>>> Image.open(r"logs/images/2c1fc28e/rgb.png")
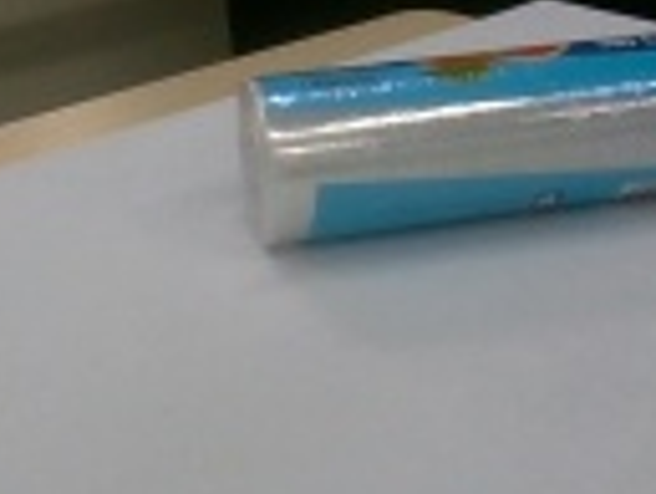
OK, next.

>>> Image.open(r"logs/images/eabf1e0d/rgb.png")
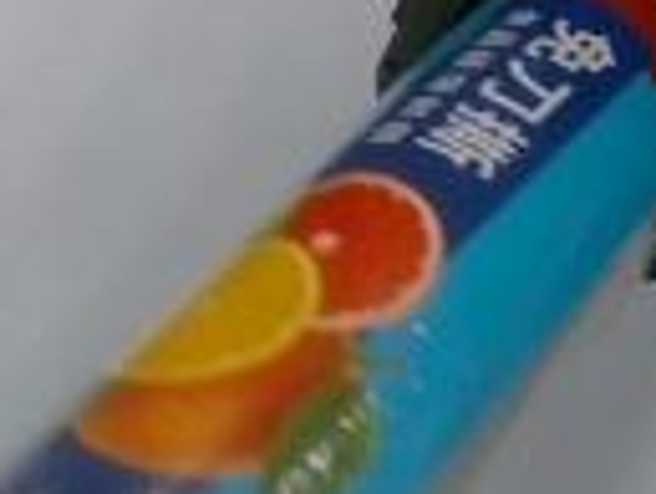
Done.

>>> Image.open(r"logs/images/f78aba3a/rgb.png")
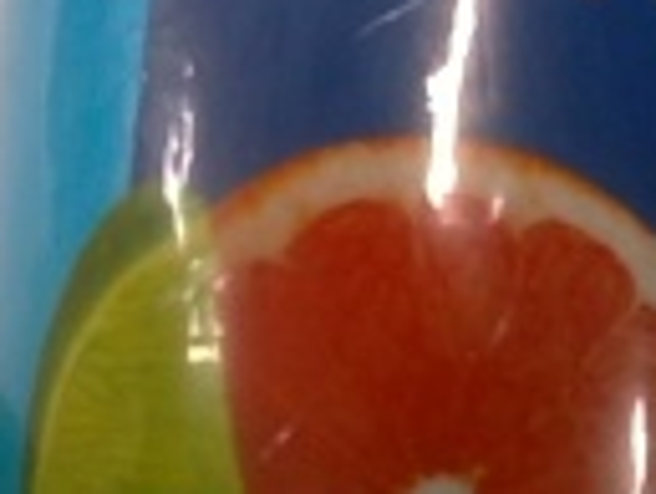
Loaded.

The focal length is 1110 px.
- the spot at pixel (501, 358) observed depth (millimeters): 62
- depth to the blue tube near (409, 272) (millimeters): 62
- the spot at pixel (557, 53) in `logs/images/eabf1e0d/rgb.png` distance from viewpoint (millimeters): 199
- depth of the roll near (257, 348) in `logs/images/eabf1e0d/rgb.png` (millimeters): 154
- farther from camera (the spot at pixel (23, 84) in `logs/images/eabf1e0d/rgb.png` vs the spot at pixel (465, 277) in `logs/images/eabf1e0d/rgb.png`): spot at pixel (23, 84) in `logs/images/eabf1e0d/rgb.png`
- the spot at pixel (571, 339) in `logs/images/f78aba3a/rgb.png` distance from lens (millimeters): 63
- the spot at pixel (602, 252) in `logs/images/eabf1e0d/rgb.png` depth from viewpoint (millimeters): 191
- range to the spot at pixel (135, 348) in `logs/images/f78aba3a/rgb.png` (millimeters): 65
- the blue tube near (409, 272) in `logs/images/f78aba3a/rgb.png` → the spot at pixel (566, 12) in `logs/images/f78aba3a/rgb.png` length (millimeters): 18
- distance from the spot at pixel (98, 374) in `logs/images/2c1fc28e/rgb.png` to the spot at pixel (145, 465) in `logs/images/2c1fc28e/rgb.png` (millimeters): 48
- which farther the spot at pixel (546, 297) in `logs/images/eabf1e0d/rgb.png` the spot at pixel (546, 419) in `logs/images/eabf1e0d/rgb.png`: spot at pixel (546, 419) in `logs/images/eabf1e0d/rgb.png`
